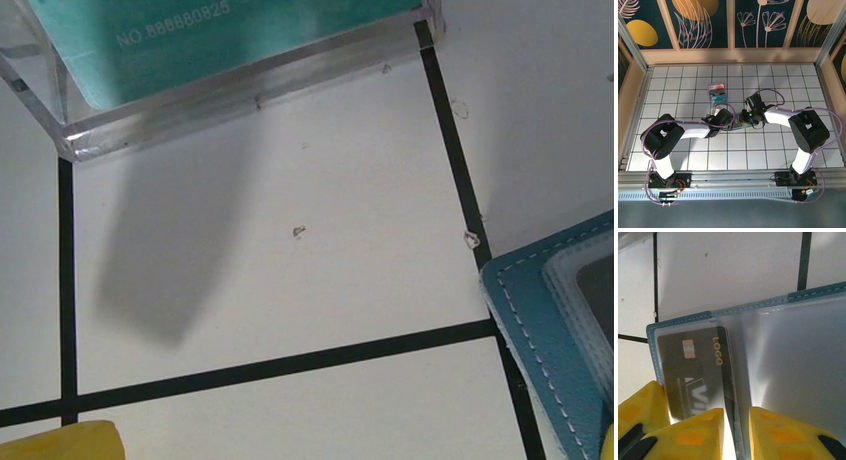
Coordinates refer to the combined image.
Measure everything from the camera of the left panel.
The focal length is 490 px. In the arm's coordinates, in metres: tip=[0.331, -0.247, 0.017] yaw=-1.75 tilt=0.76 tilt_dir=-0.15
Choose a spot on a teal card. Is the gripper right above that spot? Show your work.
Teal card: pixel (233, 11)
Spot straight below the gripper: (361, 443)
Gap right in the picture: about -0.030 m
Gap up in the picture: about 0.096 m
Picture right, in the arm's axes = (cos(yaw), sin(yaw)) = (cos(-1.75), sin(-1.75)) = (-0.178, -0.984)
Picture up, in the arm's axes = (-sin(yaw), cos(yaw)) = (0.984, -0.178)
Move = gap right * picture right + gap up * picture up = -0.030 * (-0.178, -0.984) + 0.096 * (0.984, -0.178) = (0.100, 0.012) m
Goal = tip + move = (0.331, -0.247) + (0.100, 0.012) = (0.431, -0.235) m
Distance to move = sqrt(0.100^2 + 0.012^2) = 0.101 m
Lined up (within 0.02 m)? 0.101 >= 0.02, so no
